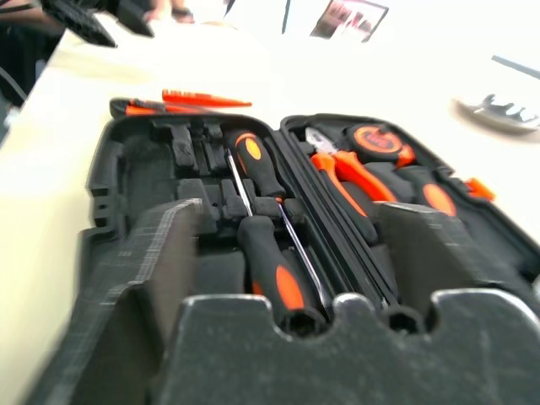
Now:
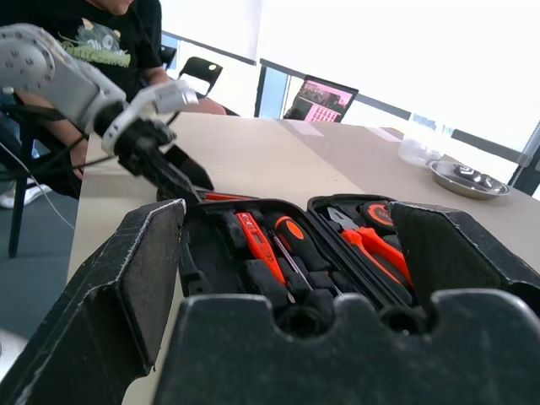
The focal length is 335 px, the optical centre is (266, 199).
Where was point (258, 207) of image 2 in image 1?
[219, 123]
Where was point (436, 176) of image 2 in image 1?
[462, 105]
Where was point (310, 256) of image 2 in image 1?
[263, 180]
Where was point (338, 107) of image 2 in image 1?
[367, 26]
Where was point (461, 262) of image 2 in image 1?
on the gripper
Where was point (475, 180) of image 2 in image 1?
[507, 112]
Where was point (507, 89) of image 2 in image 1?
out of view
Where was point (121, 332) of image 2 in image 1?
on the gripper
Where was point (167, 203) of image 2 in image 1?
on the gripper
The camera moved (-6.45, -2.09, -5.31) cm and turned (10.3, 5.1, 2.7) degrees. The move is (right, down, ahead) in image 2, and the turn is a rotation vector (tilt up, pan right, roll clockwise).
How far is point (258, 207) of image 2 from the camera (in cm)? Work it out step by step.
In image 1: (219, 123)
Lens distortion: small
Corrected for the turn = (219, 123) rotated by (-10.3, -5.1, -2.7) degrees = (187, 187)
Disparity in x = 187 - 258 = -71 px
Pixels from centre = 187 - 266 = -79 px
Depth = (focal length * move right - pixels from centre * move ahead) / disparity = (335 * (-6.45) - (-79) * (-5.31)) / (-71) = (-2160.75 - 419.49) / (-71) = -2580.24 / (-71) = 36.3 cm
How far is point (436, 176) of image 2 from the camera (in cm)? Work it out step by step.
In image 1: (462, 105)
Lens distortion: small
Corrected for the turn = (462, 105) rotated by (-10.3, -5.1, -2.7) degrees = (415, 163)
Disparity in x = 415 - 436 = -21 px
Pixels from centre = 415 - 266 = 149 px
Depth = (focal length * move right - pixels from centre * move ahead) / disparity = (335 * (-6.45) - 149 * (-5.31)) / (-21) = (-2160.75 - (-791.19)) / (-21) = -1369.56 / (-21) = 65.2 cm
